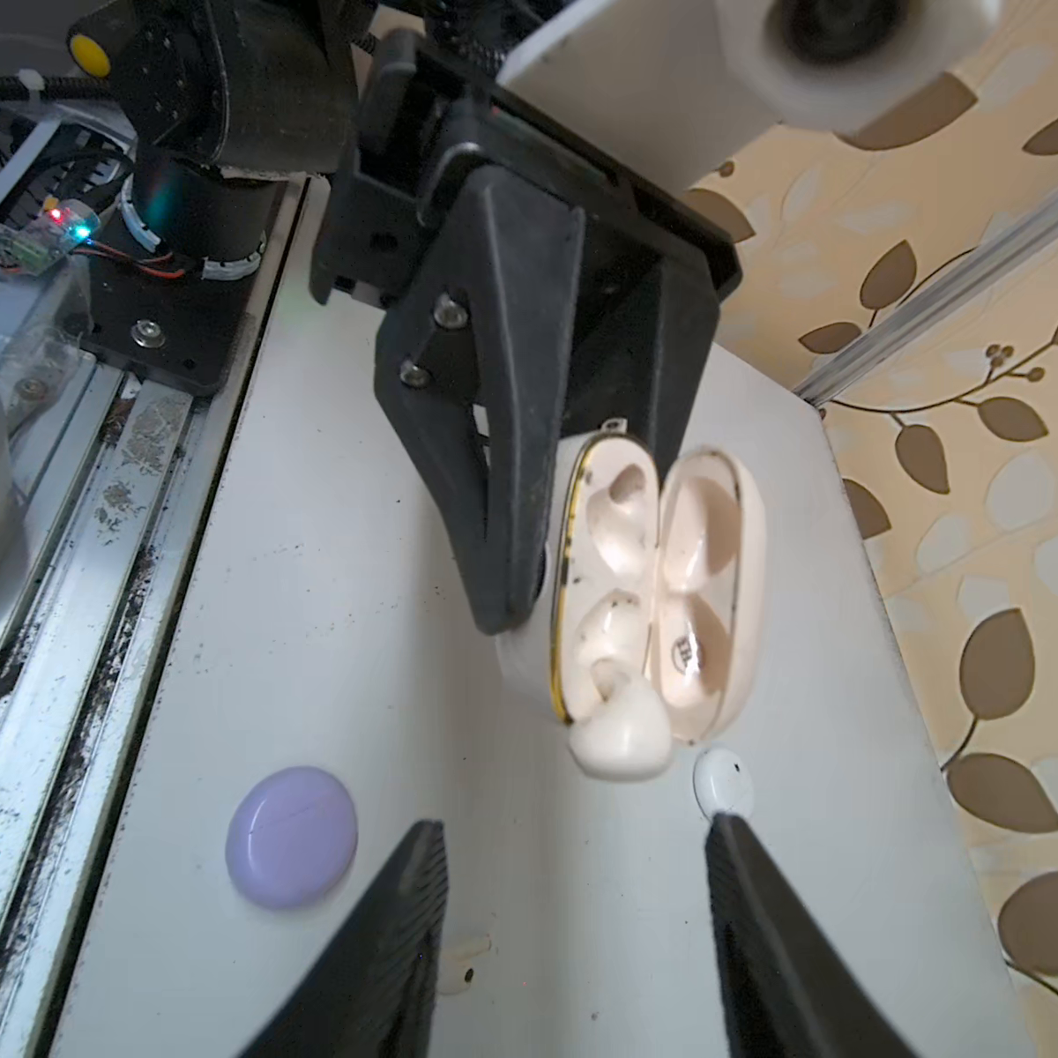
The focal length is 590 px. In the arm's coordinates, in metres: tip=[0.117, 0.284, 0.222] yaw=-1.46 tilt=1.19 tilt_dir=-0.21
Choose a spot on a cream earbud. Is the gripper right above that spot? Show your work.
Cream earbud: at (621, 733)
Where the gripper would land: (234, 921)
Error right in the image ~ 0.004 m
Error up in the image ~ 0.016 m
Image right, in the arm's axes = (cos(yaw), sin(yaw)) = (cos(-1.46), sin(-1.46)) = (0.111, -0.994)
Image up, in the arm's axes = (-sin(yaw), cos(yaw)) = (0.994, 0.111)
Move = error right * image right + error up * image up = 0.004 * (0.111, -0.994) + 0.016 * (0.994, 0.111) = (0.016, -0.002) m
Goal = tip + move = (0.117, 0.284) + (0.016, -0.002) = (0.133, 0.282) m
Length of the move = sqrt(0.016**2 + (-0.002)**2) = 0.016 m
Lined up (within 0.02 m)? 0.016 < 0.02, so yes
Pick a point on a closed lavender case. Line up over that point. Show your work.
Closed lavender case: at (293, 838)
Where the gripper would land: (234, 921)
Error right in the image ~ 0.010 m
Error up in the image ~ 0.025 m
Image right, in the arm's axes = (cos(yaw), sin(yaw)) = (cos(-1.46), sin(-1.46)) = (0.111, -0.994)
Image up, in the arm's axes = (-sin(yaw), cos(yaw)) = (0.994, 0.111)
Move = error right * image right + error up * image up = 0.010 * (0.111, -0.994) + 0.025 * (0.994, 0.111) = (0.026, -0.007) m
Goal = tip + move = (0.117, 0.284) + (0.026, -0.007) = (0.143, 0.277) m
Length of the move = sqrt(0.026**2 + (-0.007)**2) = 0.027 m
Lined up already (within 0.02 m)? 0.027 >= 0.02, so no
